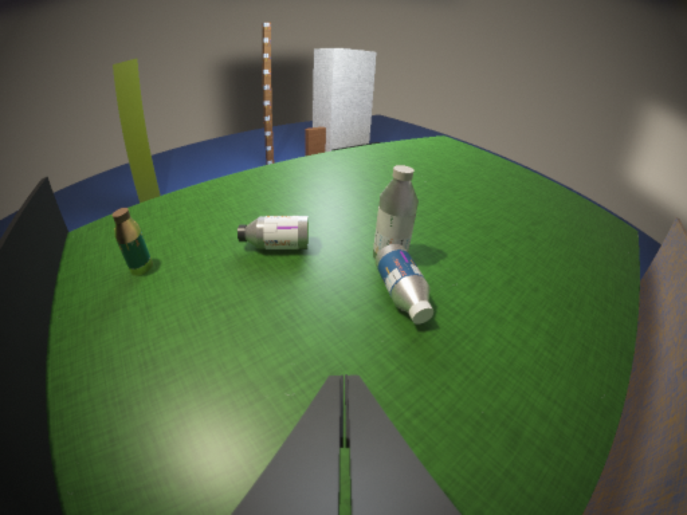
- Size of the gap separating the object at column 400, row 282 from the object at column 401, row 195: 0.9 cm
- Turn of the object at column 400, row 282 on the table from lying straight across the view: 77°
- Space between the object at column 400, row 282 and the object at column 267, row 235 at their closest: 11.5 cm
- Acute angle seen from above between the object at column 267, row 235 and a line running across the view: 4°
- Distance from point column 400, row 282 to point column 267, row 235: 22.7 cm
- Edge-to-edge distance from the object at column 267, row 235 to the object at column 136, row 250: 16.9 cm
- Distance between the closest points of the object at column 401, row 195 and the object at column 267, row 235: 11.1 cm
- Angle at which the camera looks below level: 38°
